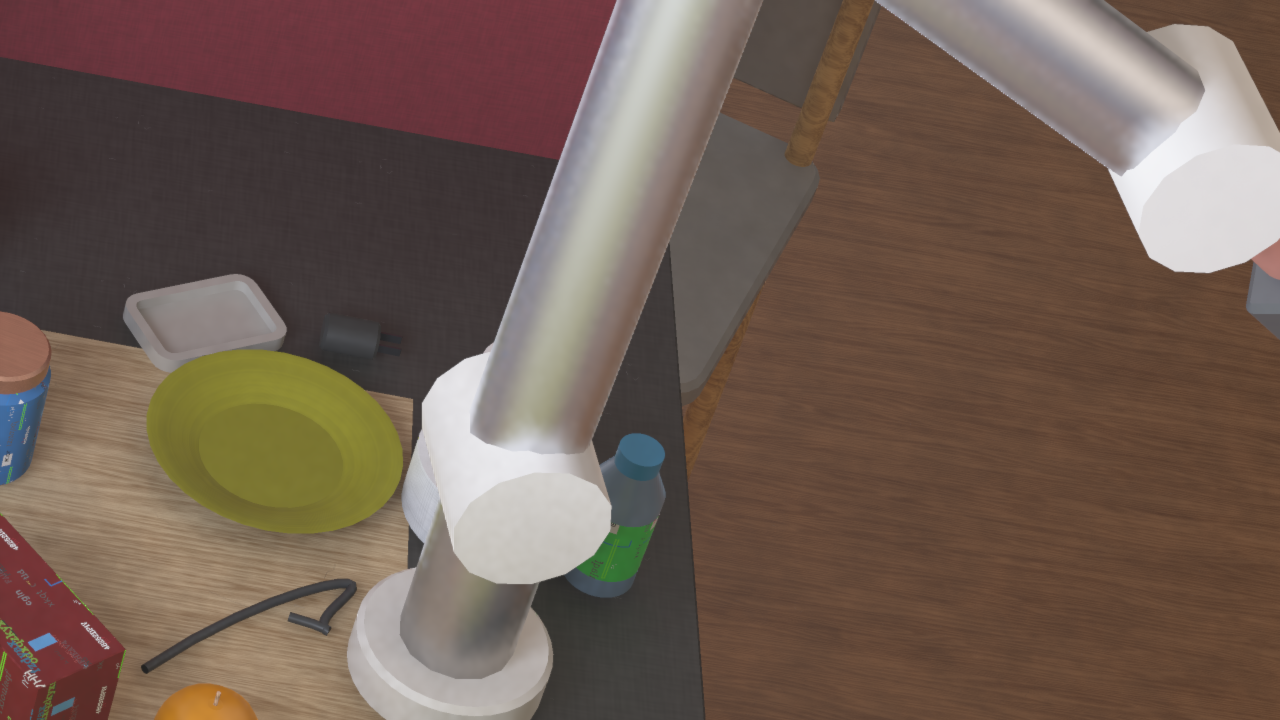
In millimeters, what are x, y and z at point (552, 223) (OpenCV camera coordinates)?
(-49, -76, 2146)

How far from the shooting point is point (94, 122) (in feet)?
8.897

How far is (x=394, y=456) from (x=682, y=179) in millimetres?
472

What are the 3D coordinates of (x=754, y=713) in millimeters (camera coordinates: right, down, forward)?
(114, 351, 3807)

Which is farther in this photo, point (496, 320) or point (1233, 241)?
point (496, 320)

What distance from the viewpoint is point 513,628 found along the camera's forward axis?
92.42 inches

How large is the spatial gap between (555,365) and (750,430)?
1937 millimetres

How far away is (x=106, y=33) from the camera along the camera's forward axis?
272.7cm

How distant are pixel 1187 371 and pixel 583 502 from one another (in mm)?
2252

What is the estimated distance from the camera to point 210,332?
101.50 inches

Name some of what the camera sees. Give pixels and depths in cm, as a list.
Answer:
- plate [274,441]: 251.6 cm

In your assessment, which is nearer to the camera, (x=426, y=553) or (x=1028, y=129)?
(x=426, y=553)

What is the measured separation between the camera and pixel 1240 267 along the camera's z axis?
15.010ft

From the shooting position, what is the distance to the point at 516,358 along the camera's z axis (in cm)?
220.1

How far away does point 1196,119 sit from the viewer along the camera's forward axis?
6.920ft

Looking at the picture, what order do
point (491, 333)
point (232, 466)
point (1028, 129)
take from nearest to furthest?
point (232, 466) → point (491, 333) → point (1028, 129)

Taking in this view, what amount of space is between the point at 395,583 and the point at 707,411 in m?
1.538

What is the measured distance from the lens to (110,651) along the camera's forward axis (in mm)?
2234
